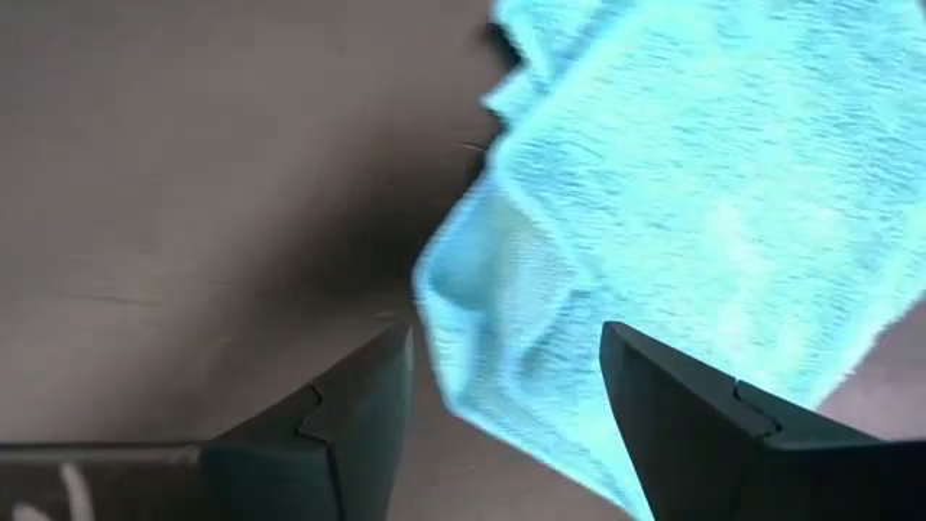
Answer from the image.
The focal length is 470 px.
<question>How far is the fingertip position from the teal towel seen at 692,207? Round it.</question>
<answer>Around 9cm, I'd say.</answer>
